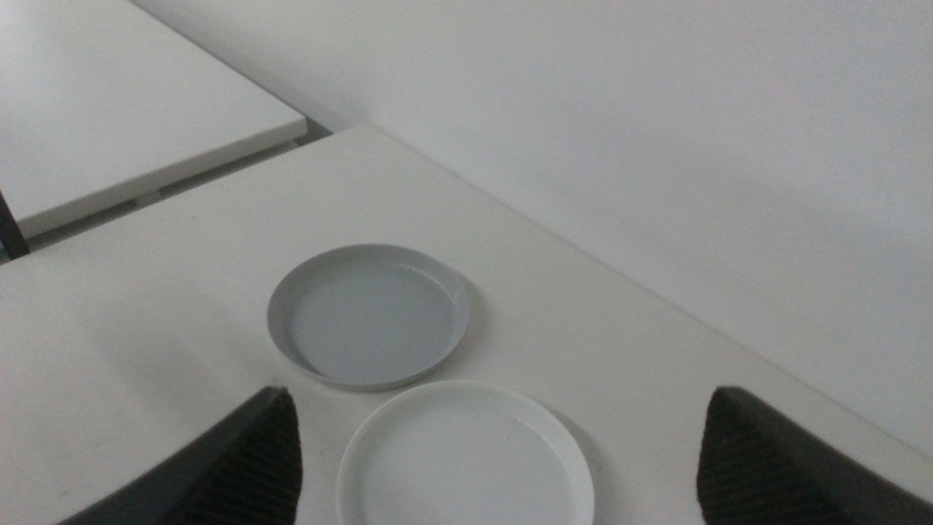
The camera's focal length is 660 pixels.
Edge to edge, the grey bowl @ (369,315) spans 7.4 inches.
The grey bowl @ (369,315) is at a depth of 24.6 inches.
